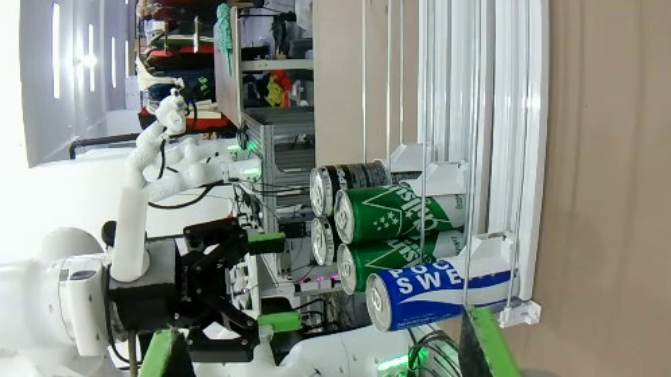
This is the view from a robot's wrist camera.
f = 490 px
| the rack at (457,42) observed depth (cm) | 48.5 |
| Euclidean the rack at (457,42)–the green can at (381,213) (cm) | 19.7 |
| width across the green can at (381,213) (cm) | 5.2 |
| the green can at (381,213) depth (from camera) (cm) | 46.1 |
